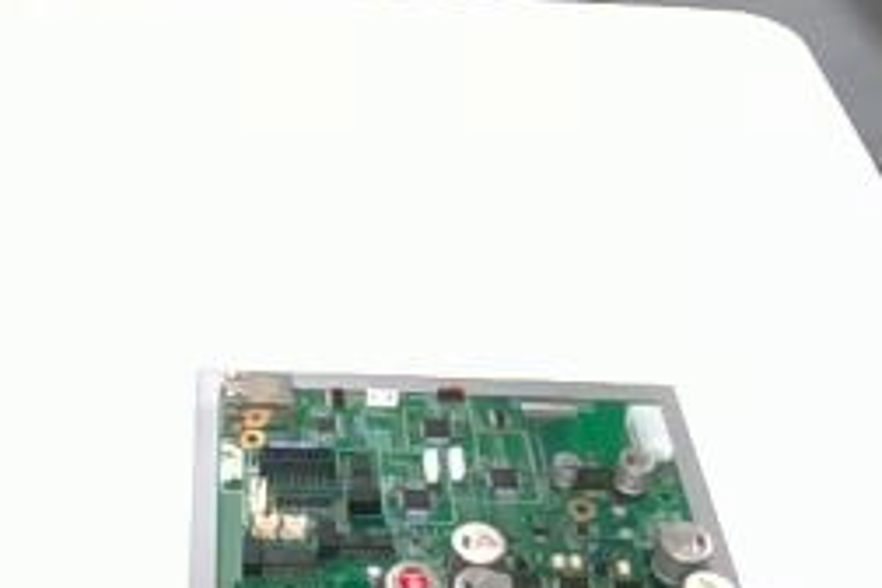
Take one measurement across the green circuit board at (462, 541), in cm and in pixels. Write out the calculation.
Real size ≈ 16.1 cm
Endpoints: (218, 534), (652, 548)
Size in the image = √((652 - 218)² + (548 - 534)²) = 434 px
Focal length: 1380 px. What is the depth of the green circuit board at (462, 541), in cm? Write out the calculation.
Distance = focal length × real size / size in the image = 1380 × 16.1 / 434 = 51.2 cm
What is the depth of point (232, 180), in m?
0.924
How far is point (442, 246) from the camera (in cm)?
88.6
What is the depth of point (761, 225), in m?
0.930
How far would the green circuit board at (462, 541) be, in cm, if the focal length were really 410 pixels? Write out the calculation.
Distance = focal length × real size / size in the image = 410 × 16.1 / 434 = 15.2 cm
